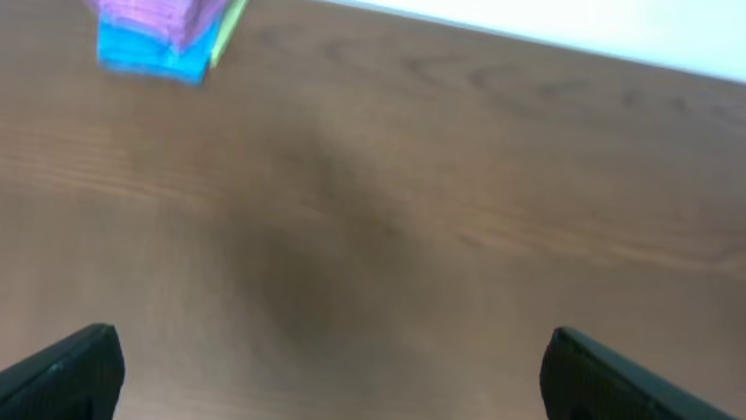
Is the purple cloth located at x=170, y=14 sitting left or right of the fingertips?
Left

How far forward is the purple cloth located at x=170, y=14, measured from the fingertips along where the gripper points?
Around 0.408 meters

